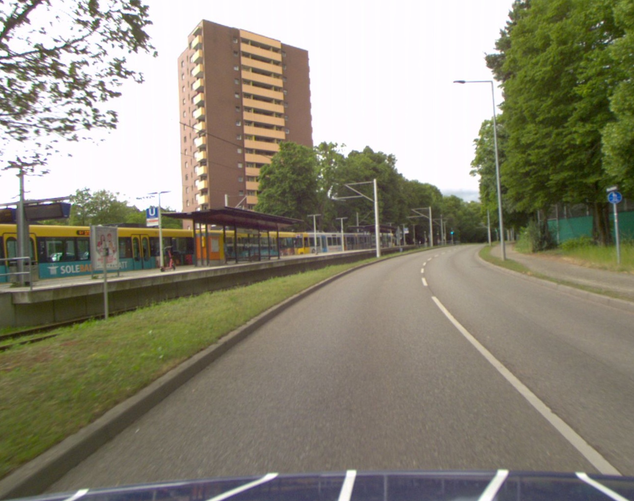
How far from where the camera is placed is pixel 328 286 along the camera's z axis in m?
16.4

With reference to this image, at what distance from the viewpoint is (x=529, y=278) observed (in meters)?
14.9

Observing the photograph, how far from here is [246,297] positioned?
12.4 metres

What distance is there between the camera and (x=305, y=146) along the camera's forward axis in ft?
243

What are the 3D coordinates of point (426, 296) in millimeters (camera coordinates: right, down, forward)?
(3055, 1266, 12048)

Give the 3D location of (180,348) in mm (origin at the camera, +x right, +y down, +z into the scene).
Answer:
(-1923, 1410, 6647)

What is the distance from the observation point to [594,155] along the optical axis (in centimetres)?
2114

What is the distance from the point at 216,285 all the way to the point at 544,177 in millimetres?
17386

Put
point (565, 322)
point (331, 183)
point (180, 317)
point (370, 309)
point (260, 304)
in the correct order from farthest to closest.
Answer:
point (331, 183) > point (260, 304) > point (370, 309) > point (180, 317) > point (565, 322)

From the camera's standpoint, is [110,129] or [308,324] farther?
[308,324]

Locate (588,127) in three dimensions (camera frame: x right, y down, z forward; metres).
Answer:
(11.62, -5.21, 18.05)

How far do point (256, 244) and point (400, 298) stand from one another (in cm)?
2141

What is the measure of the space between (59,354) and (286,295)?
642 cm

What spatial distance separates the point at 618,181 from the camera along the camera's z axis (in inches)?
703

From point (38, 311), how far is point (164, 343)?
29.8ft

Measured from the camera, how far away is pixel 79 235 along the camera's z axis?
22.9m

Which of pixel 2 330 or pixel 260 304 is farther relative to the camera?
pixel 2 330

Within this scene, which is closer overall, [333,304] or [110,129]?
[110,129]

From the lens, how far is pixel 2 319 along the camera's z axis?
1292cm

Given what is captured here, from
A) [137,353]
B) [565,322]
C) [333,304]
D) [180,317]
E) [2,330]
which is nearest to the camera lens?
[137,353]

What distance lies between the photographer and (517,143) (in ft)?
73.7

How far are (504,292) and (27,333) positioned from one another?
13.2 m

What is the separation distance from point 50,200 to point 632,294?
1745cm
